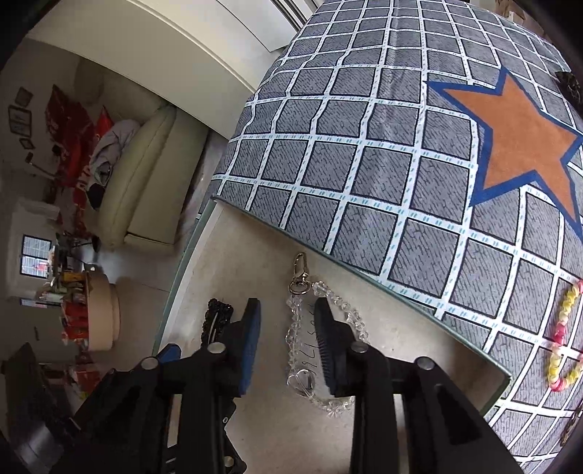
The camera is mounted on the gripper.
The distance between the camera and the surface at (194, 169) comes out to 100.5 cm.
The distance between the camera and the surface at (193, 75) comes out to 48.7 cm.
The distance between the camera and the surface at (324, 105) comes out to 16.0 cm.
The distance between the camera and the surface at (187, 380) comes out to 5.8 cm.
